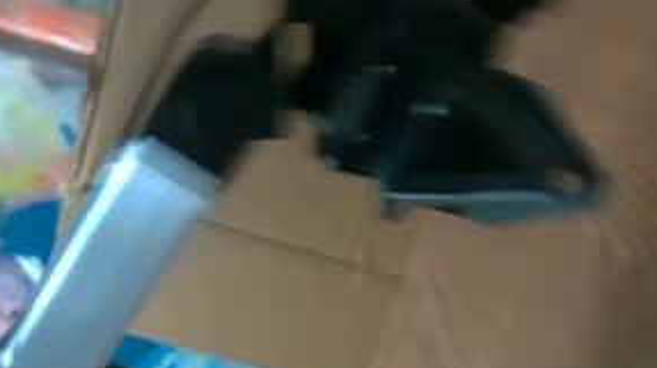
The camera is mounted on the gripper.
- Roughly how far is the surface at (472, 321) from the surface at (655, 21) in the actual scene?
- 340 millimetres.
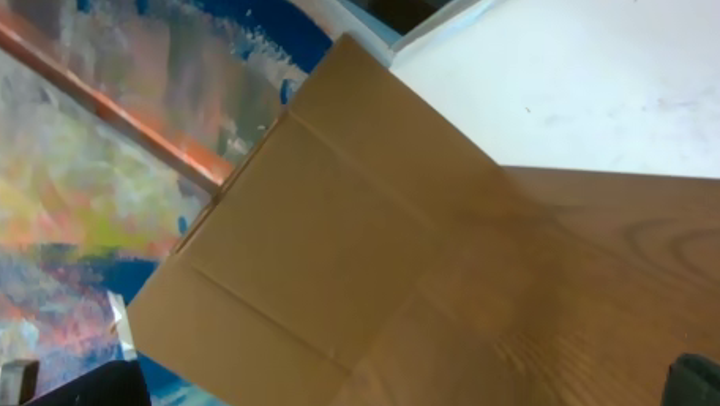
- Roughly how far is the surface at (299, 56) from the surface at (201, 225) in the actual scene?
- 424 millimetres.
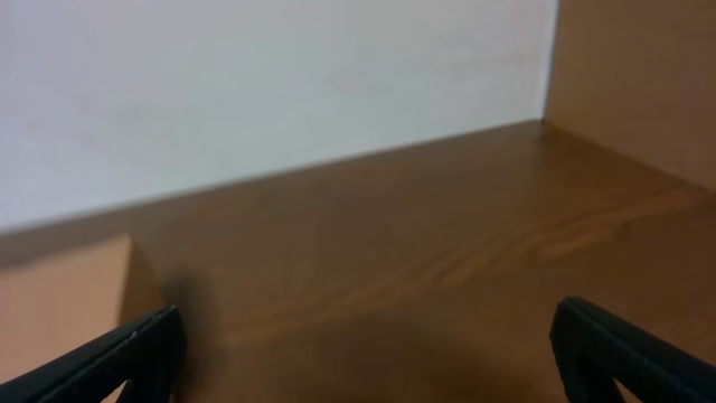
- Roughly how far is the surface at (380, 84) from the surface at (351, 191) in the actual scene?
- 199 millimetres.
